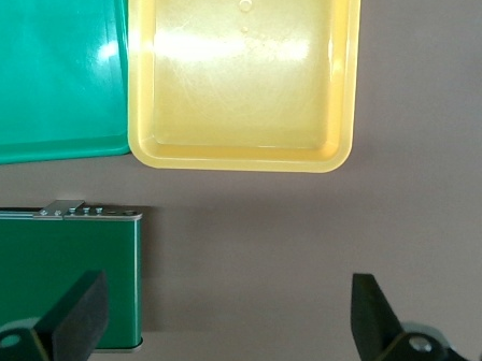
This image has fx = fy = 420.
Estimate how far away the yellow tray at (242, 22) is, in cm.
48.4
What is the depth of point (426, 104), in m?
0.528
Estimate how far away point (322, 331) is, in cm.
55.4
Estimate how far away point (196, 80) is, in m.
0.508
